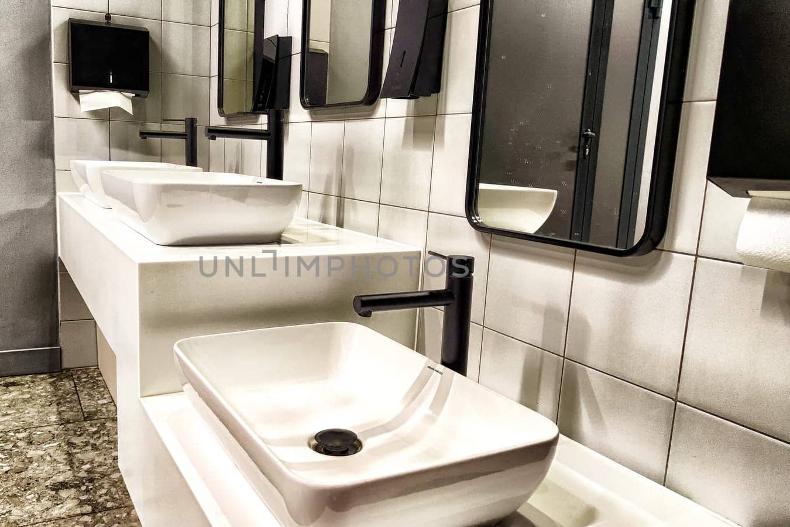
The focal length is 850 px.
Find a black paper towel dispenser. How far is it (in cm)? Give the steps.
Pixel: (109, 57)
Opposite edges: (69, 44), (149, 70)
Size in the image = sqrt((149 - 69)^2 + (70 - 44)^2) = 84 px
Actual size: about 24.7 cm
Distance = focal length * actual size / size in the image = 850 * 24.7 / 84 = 249.9 cm
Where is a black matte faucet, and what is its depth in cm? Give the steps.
Pixel: (433, 299)
Opposite edges: (355, 296), (470, 318)
Size in the image = sqrt((470 - 355)^2 + (318 - 296)^2) = 117 px
Actual size: about 16.5 cm
Distance = focal length * actual size / size in the image = 850 * 16.5 / 117 = 119.9 cm
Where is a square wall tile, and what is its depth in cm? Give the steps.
Pixel: (690, 177)
Opposite edges: (679, 250), (700, 102)
Size in the image = sqrt((700 - 679)^2 + (250 - 102)^2) = 149 px
Actual size: about 18.0 cm
Distance = focal length * actual size / size in the image = 850 * 18.0 / 149 = 102.7 cm
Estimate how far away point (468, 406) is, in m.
1.101
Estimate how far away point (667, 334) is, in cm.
106.2
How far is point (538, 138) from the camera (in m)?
1.230
